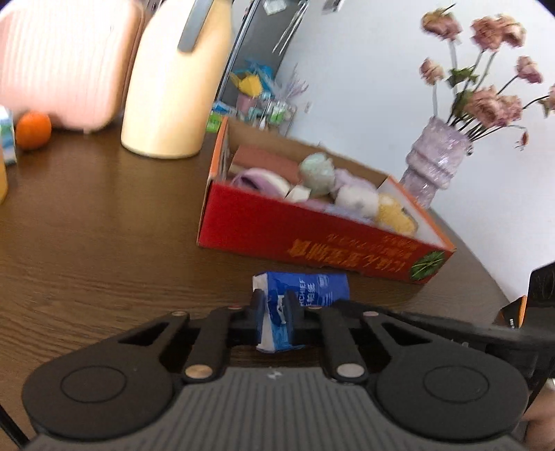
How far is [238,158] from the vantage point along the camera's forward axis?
1.158 feet

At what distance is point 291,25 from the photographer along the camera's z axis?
2.186m

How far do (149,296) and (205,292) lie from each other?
0.045 metres

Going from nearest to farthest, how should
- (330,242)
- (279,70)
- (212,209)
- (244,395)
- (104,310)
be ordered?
(244,395), (104,310), (212,209), (330,242), (279,70)

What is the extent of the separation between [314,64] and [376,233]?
6.654ft

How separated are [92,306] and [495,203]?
0.852m

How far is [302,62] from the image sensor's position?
6.433 ft

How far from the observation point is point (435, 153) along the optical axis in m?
0.505

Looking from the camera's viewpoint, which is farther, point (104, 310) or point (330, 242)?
point (330, 242)

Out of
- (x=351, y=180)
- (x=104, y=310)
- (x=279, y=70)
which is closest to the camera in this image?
(x=104, y=310)

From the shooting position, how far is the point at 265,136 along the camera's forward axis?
15.69 inches

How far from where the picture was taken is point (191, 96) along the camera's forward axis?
0.306 metres

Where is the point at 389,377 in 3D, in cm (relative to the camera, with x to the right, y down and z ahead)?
(2.8, 3.6, 5.2)

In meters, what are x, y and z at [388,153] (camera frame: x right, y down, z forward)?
(0.480, -0.335, 1.001)

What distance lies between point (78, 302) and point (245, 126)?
1.113 feet

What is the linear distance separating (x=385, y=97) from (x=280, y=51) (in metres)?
2.000

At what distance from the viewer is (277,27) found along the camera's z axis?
2197 millimetres

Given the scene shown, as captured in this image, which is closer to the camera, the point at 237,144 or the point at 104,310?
the point at 104,310

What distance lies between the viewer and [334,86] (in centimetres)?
145.1

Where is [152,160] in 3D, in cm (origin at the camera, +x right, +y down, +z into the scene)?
(-17.4, -10.0, 32.9)

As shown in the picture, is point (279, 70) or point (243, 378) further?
point (279, 70)

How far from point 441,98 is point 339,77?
858mm

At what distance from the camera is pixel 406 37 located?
872mm
